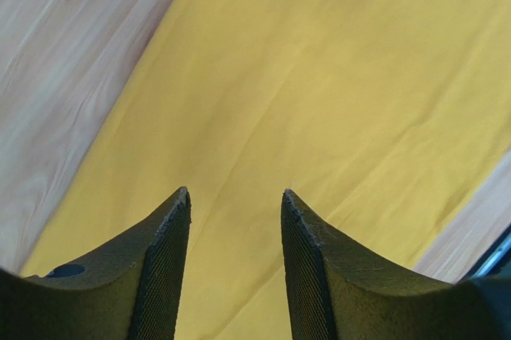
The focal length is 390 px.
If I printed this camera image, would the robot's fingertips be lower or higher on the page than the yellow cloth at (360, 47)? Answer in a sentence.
In the camera image, the robot's fingertips appear lower than the yellow cloth at (360, 47).

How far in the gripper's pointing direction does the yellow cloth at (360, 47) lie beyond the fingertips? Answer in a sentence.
Depth-wise, along the approach, the yellow cloth lies in front of the fingers by 8 inches.

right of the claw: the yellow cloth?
yes

